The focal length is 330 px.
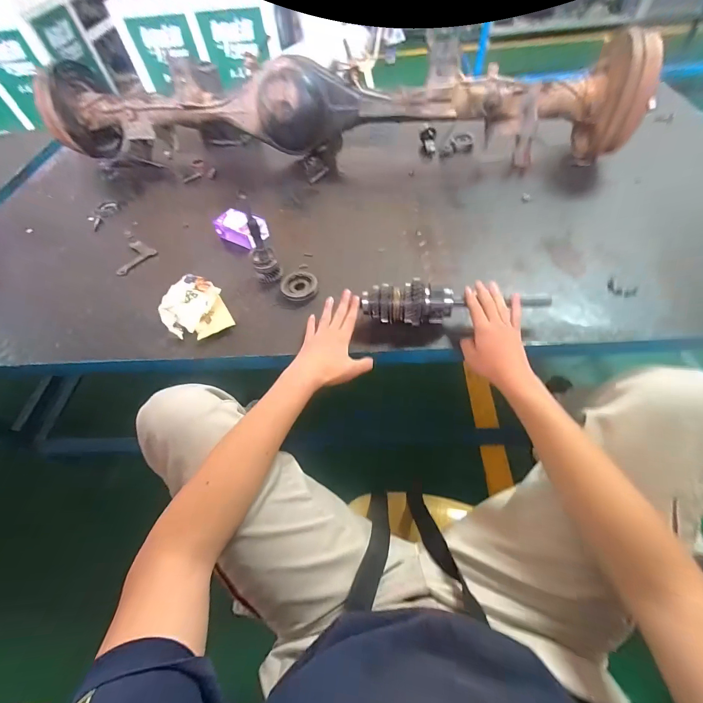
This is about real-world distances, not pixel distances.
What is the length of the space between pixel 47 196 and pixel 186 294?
26.14 inches

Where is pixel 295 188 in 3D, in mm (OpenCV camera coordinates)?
(-146, -421, 851)

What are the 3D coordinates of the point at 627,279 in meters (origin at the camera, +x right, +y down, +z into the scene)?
(0.486, -0.128, 0.579)

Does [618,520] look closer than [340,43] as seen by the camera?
Yes

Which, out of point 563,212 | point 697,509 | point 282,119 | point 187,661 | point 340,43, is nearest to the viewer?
point 187,661

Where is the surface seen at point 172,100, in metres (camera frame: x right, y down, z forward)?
(-0.490, -0.686, 0.898)

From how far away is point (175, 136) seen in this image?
3.342 feet

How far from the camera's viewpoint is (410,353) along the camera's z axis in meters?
0.55

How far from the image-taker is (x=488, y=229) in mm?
714

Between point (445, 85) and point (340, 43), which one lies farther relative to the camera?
point (340, 43)

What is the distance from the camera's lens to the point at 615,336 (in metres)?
0.53

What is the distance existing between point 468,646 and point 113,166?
4.644 ft

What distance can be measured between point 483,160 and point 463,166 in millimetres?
59

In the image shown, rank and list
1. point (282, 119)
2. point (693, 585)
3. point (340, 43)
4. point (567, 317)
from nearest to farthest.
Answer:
point (693, 585) < point (567, 317) < point (282, 119) < point (340, 43)

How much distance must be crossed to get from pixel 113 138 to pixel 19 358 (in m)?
0.80

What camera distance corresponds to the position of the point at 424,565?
0.45 meters

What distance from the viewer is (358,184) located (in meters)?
0.87

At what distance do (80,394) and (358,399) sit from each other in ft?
3.20

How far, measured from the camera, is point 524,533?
461 mm

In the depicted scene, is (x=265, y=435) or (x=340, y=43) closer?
(x=265, y=435)

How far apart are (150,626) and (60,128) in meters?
1.24

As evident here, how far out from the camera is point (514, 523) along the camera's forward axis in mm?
471

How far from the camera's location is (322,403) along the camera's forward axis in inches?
32.69
